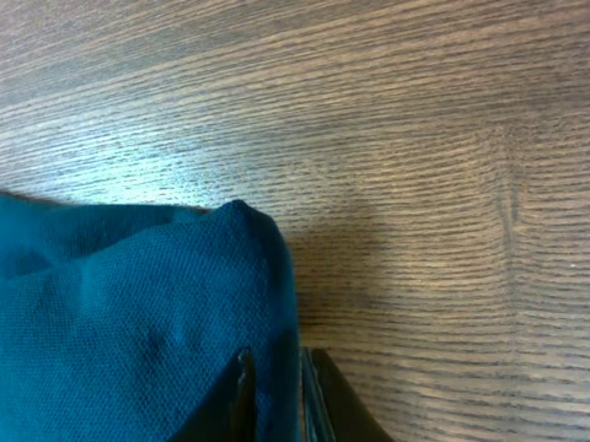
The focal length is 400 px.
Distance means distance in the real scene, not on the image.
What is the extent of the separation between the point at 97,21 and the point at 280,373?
167 mm

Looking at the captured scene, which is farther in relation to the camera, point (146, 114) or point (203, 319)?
point (146, 114)

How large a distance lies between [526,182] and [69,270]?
153mm

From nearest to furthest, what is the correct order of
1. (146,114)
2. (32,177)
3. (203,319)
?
(203,319) → (146,114) → (32,177)

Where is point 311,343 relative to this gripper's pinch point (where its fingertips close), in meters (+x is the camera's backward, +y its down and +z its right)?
(-0.045, 0.008, 0.008)

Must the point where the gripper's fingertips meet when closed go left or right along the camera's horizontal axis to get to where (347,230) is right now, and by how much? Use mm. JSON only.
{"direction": "right", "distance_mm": 20}

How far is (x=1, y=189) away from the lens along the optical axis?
19.3cm

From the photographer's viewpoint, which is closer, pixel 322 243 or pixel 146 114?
pixel 322 243

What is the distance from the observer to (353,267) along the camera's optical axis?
13.5 centimetres

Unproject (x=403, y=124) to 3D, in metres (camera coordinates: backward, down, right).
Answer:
(-0.130, -0.031, 0.035)

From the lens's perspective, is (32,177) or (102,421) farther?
(32,177)

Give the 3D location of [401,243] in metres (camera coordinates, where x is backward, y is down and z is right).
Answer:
(-0.130, 0.007, 0.034)

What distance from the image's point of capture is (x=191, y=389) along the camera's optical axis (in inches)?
4.41

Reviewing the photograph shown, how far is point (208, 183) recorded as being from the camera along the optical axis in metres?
0.154

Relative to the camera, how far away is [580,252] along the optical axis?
0.373ft

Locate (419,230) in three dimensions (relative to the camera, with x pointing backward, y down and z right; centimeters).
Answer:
(-12.8, 0.3, 4.0)

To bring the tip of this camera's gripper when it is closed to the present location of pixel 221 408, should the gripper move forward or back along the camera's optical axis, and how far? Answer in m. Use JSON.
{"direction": "back", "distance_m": 0.031}

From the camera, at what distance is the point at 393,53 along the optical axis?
0.131 m

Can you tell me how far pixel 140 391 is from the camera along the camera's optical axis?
11.7cm

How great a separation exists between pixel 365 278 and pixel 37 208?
0.473 feet

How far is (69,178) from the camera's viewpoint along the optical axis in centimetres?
17.8

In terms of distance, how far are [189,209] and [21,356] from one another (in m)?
0.078

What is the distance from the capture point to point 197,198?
6.12 inches

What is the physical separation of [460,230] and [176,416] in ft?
0.332

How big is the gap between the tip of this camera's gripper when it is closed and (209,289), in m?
0.031

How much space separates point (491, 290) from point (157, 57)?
15.1cm

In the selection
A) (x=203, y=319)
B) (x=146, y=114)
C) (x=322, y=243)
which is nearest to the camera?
(x=203, y=319)
